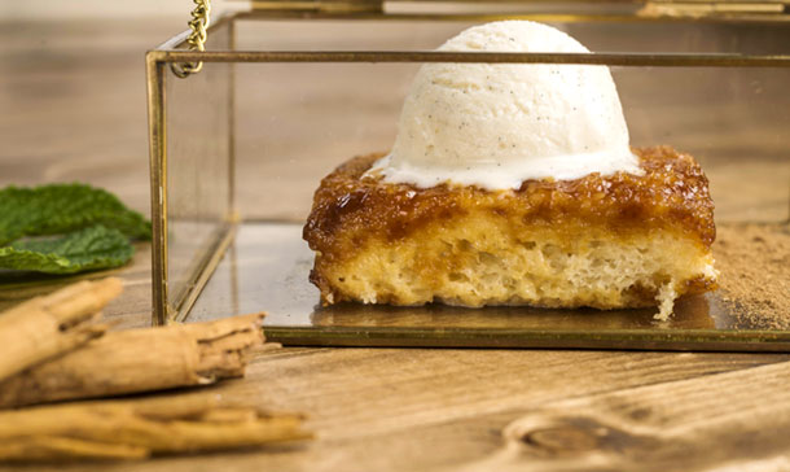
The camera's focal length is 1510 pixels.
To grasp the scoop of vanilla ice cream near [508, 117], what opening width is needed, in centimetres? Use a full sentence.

The scoop of vanilla ice cream near [508, 117] measures 5.2 centimetres across.

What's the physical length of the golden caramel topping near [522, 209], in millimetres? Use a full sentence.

Based on the photo, the length of the golden caramel topping near [522, 209] is estimated at 91 millimetres.

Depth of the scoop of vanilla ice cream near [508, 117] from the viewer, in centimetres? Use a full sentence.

The range from the camera to the scoop of vanilla ice cream near [508, 117] is 35.1 centimetres.

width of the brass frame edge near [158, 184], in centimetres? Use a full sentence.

The real width of the brass frame edge near [158, 184] is roughly 0.3 centimetres.

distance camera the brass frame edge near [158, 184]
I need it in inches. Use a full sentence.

Relative to the camera, the brass frame edge near [158, 184] sits at a depth of 12.8 inches.

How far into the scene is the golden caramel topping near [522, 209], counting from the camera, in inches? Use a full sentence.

Along the camera's viewing axis, the golden caramel topping near [522, 209] is 13.3 inches out.

